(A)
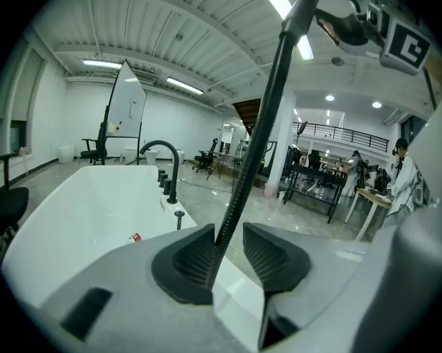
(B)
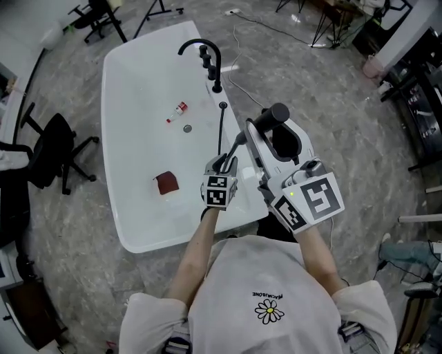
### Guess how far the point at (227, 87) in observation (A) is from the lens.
2.99 metres

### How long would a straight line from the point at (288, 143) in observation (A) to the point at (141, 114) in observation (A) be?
3.31 metres

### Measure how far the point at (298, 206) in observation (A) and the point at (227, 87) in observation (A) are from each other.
4.10 metres

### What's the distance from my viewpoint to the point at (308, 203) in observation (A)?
2.33 metres

